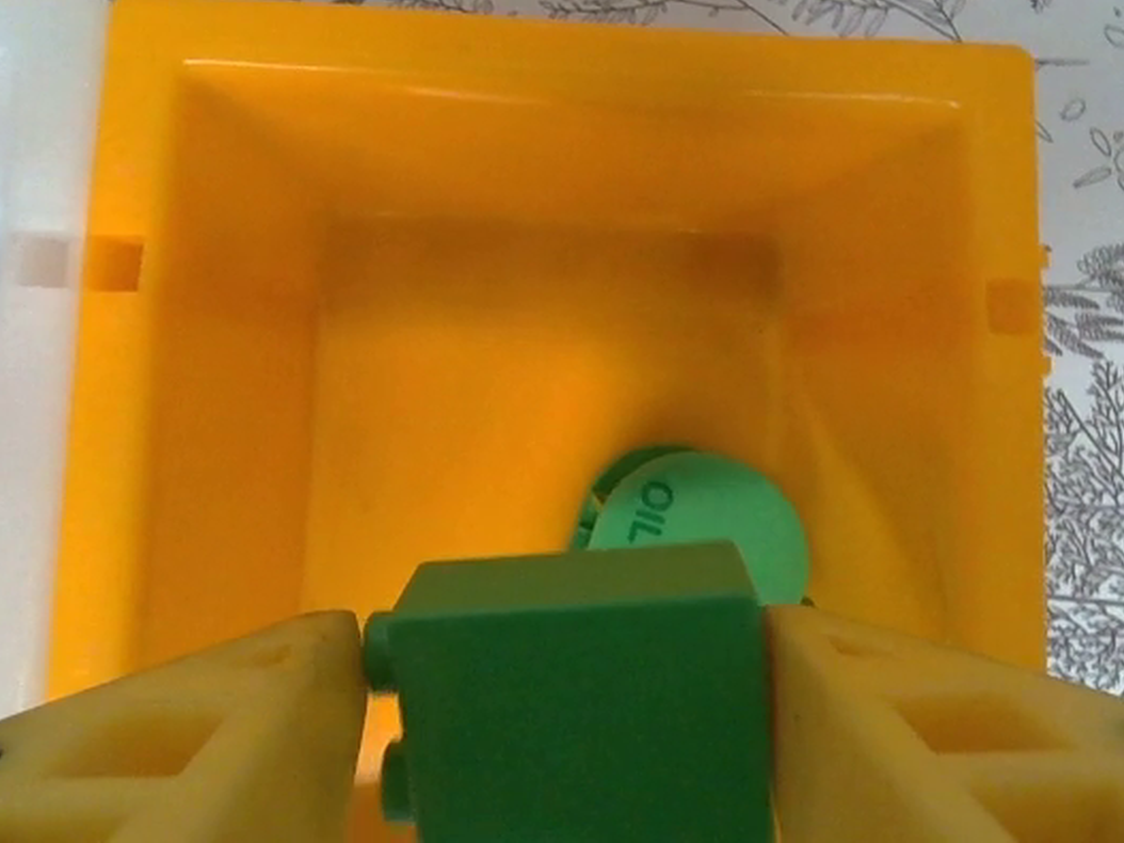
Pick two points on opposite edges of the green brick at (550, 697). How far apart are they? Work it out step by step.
True size ≈ 3.7 cm
Edge pixels: (400, 702), (767, 692)
Size in the image = √((767 − 400)² + (702 − 692)²) = 367 px
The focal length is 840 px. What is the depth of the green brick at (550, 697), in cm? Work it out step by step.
Depth = focal length × true size ÷ size in the image = 840 × 3.7 ÷ 367 = 8.5 cm
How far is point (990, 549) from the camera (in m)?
0.10
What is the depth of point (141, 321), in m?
0.10
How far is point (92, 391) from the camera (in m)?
0.10
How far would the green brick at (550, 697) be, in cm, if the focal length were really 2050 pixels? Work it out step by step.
Depth = focal length × true size ÷ size in the image = 2050 × 3.7 ÷ 367 = 20.7 cm
